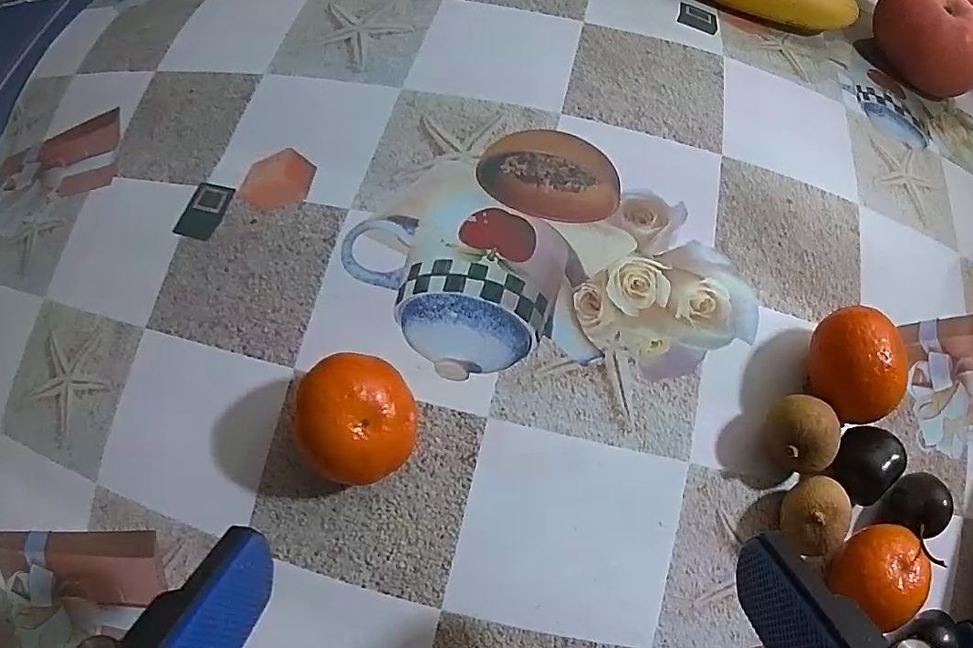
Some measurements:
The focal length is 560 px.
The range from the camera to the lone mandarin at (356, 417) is 0.145 m.
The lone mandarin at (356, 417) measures 0.036 m across.
